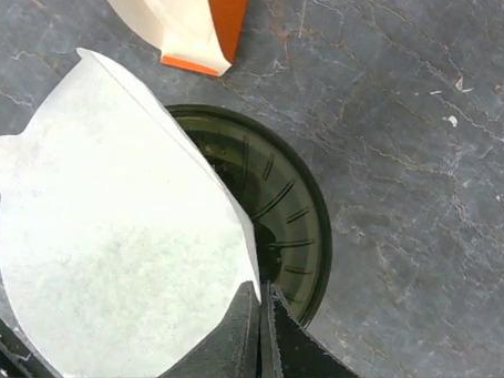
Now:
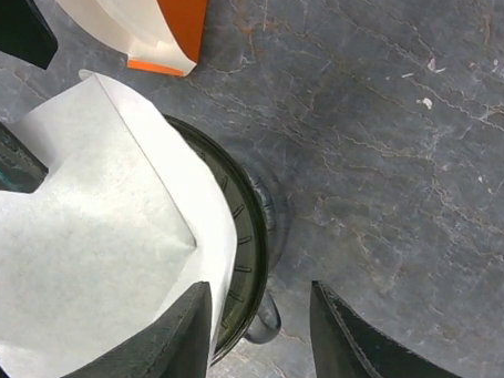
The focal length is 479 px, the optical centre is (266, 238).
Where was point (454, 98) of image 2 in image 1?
[479, 117]
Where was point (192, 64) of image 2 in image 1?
[227, 65]
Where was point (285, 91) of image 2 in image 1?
[316, 98]
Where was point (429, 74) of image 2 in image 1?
[456, 93]
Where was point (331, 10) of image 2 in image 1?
[367, 23]
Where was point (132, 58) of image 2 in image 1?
[166, 53]
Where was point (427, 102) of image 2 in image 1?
[452, 120]
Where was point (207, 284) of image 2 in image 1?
moved
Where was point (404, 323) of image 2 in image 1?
[416, 333]
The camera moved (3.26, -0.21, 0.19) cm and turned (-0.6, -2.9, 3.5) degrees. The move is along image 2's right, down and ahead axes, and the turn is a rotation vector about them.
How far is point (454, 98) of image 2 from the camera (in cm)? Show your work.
Match in image 1: (479, 117)
Lens distortion: small
With the camera's turn undone = (479, 117) rotated by (0.6, 2.9, -3.5) degrees = (501, 95)
Shift in x = 501 - 454 = 47 px
Pixels from centre = 501 - 266 = 235 px
Depth = (focal length * move right - pixels from centre * move ahead) / shift = (479 * 3.26 - 235 * 0.19) / 47 = (1561.54 - 44.65) / 47 = 1516.89 / 47 = 32.3 cm
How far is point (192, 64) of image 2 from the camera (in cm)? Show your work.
Match in image 1: (227, 65)
Lens distortion: small
With the camera's turn undone = (227, 65) rotated by (0.6, 2.9, -3.5) degrees = (241, 62)
Shift in x = 241 - 192 = 49 px
Pixels from centre = 241 - 266 = -25 px
Depth = (focal length * move right - pixels from centre * move ahead) / shift = (479 * 3.26 - (-25) * 0.19) / 49 = (1561.54 - (-4.75)) / 49 = 1566.29 / 49 = 32.0 cm
